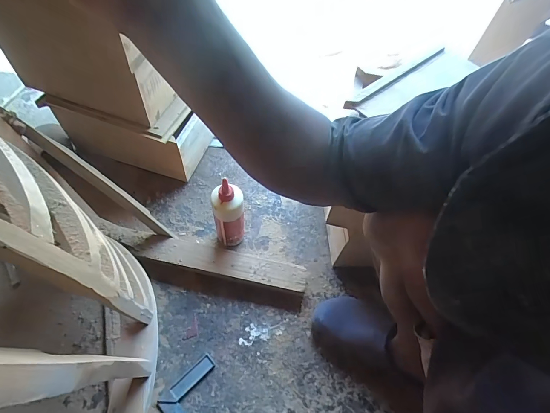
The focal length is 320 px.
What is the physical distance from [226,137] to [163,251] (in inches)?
19.95

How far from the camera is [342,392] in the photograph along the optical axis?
24.98 inches

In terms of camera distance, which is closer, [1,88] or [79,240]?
[79,240]

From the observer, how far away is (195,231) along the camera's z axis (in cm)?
78.6

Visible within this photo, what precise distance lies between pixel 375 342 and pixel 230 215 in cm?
36.4

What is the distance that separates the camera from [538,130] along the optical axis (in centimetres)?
21.6

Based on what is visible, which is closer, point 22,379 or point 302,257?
point 22,379

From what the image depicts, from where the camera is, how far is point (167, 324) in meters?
0.673

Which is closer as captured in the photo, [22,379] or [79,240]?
[22,379]

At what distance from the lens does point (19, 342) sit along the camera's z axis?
587 millimetres

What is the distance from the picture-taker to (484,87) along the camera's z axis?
227 millimetres

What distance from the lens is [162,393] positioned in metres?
0.603

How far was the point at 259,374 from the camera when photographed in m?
0.638

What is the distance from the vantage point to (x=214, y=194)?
0.629 meters

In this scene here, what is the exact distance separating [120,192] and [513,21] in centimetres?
111.2

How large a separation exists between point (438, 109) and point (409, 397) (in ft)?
1.961

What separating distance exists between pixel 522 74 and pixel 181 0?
211 mm

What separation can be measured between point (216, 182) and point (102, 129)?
1.017 feet

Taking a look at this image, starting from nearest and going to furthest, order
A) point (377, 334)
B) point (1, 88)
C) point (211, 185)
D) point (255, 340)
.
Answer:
point (377, 334) → point (255, 340) → point (211, 185) → point (1, 88)

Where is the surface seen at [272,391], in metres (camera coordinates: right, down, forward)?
(-0.008, 0.358, 0.625)

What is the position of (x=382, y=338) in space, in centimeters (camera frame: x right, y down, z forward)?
(19.5, 24.2, 60.5)

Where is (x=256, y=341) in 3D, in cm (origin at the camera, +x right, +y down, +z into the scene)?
(-4.1, 28.2, 66.9)

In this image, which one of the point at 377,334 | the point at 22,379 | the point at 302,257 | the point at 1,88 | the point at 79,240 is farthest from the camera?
the point at 1,88
